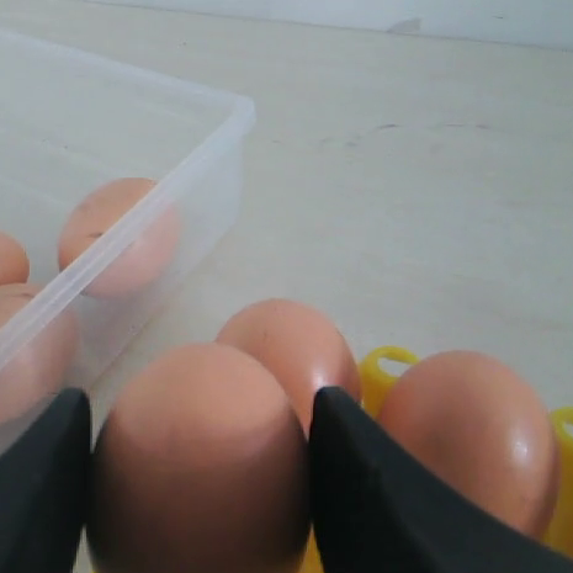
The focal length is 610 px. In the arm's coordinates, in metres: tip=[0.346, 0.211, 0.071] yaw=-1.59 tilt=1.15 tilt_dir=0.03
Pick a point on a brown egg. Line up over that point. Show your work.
Brown egg: pixel (196, 493)
Where the gripper would land: (201, 431)
Offset right in the picture ≈ 0.000 m
Offset up in the picture ≈ -0.023 m
Picture right, in the arm's axes = (cos(yaw), sin(yaw)) = (cos(-1.59), sin(-1.59)) = (-0.019, -1.000)
Picture up, in the arm's axes = (-sin(yaw), cos(yaw)) = (1.000, -0.019)
Move = offset right * picture right + offset up * picture up = 0.000 * (-0.019, -1.000) + (-0.023) * (1.000, -0.019) = (-0.023, 0.000) m
Target = tip + move = (0.346, 0.211) + (-0.023, 0.000) = (0.323, 0.211) m
Distance to move = sqrt((-0.023)^2 + 0.000^2) = 0.023 m
Lined up to begin with (within 0.02 m)? 0.023 >= 0.02, so no
